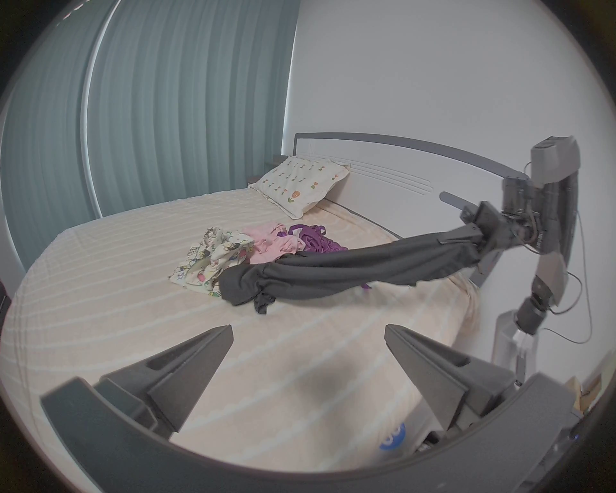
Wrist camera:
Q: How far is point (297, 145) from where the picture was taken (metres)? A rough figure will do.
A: 1.22 metres
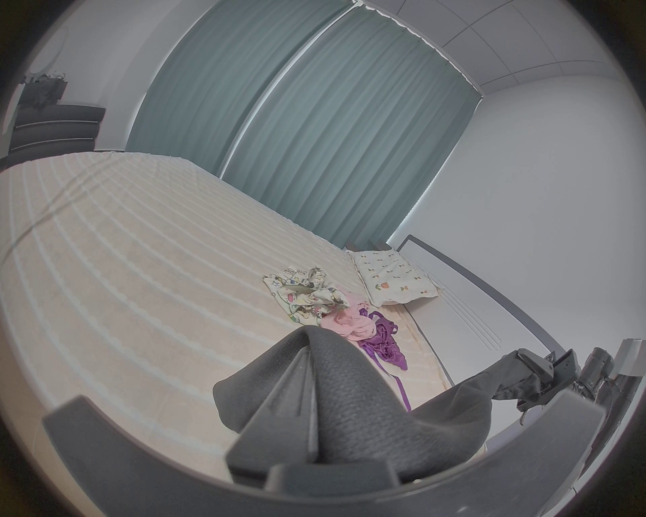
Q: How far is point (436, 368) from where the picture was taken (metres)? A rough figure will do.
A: 0.64 metres
